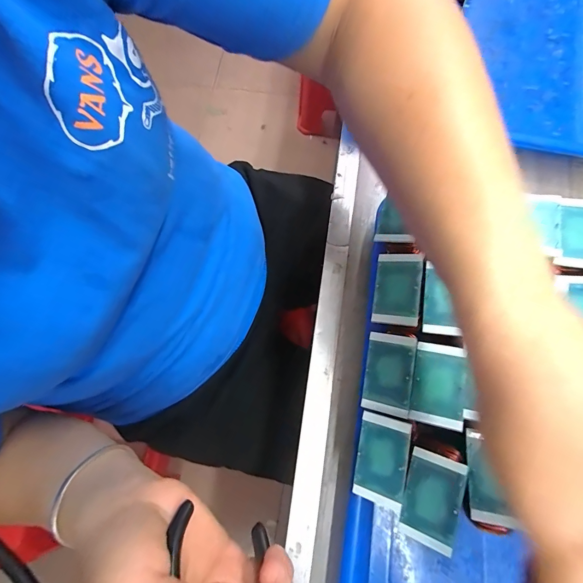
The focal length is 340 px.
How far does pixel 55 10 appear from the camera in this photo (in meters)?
0.148

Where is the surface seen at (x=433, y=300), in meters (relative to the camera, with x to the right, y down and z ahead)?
(0.096, 0.006, 0.230)

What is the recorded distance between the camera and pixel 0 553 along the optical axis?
12.9cm

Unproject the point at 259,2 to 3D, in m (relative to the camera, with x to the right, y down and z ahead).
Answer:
(-0.016, -0.143, 0.167)

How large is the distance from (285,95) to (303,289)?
106.2cm

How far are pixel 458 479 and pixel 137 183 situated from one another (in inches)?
9.93

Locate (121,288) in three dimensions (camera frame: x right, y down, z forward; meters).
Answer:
(-0.113, -0.002, 0.223)

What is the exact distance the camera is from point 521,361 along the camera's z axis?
0.106 metres

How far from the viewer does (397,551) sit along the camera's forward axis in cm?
23.2

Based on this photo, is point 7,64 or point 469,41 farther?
point 469,41

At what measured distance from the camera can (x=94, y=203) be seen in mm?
190

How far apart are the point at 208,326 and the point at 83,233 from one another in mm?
153

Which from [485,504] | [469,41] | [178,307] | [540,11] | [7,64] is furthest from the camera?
[540,11]

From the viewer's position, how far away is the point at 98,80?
0.166 metres

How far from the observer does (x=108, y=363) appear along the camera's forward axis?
26.9cm

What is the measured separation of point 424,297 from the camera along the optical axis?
0.760ft

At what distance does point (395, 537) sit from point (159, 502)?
16.3cm

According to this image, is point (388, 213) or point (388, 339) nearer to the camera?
point (388, 339)

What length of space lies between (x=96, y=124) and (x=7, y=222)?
0.214ft

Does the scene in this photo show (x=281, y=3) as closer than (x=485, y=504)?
Yes

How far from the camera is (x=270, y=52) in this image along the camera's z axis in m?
0.197

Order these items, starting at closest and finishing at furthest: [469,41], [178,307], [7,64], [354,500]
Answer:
[7,64] < [469,41] < [354,500] < [178,307]

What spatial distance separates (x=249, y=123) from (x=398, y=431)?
1.236 metres
